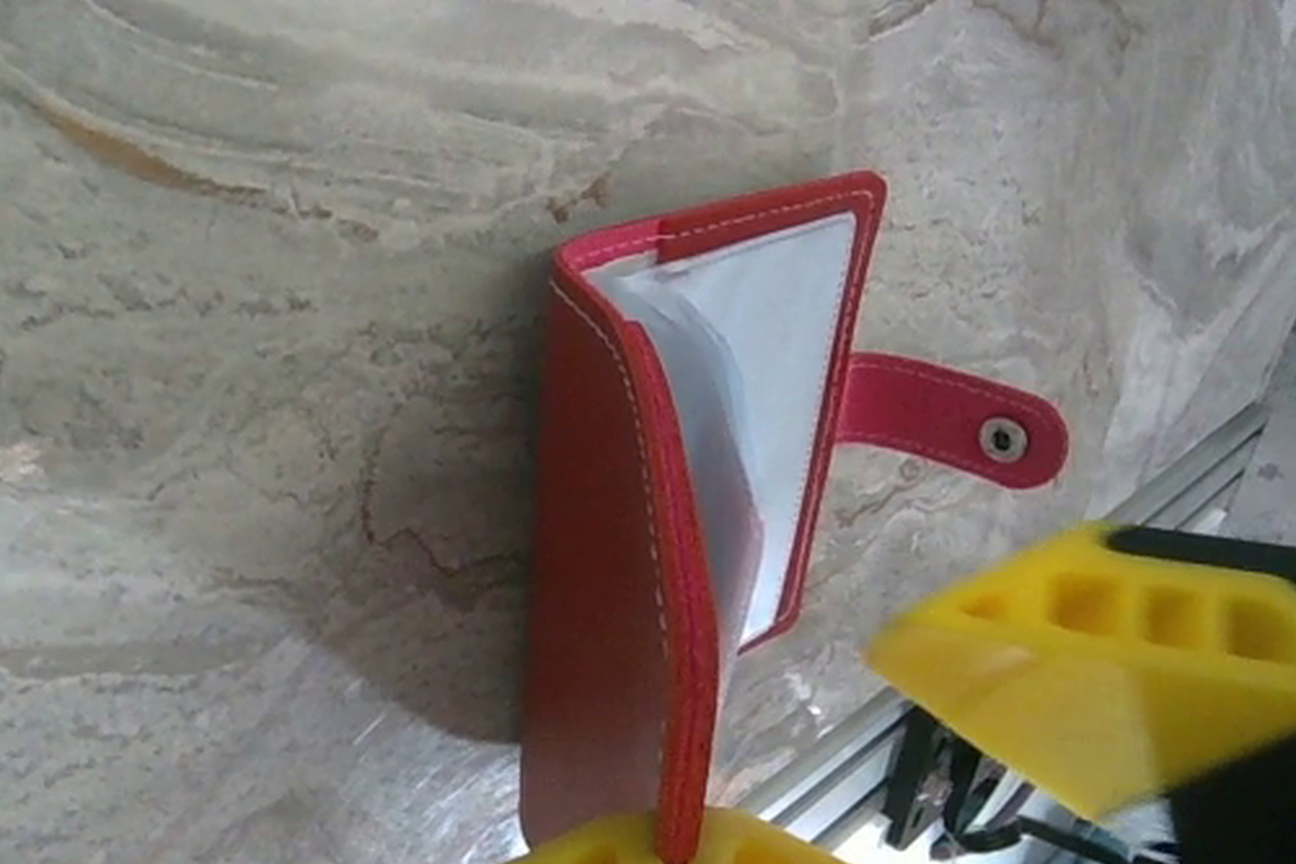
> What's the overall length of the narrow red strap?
~4.4 cm
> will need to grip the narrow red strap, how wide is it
~1.8 cm
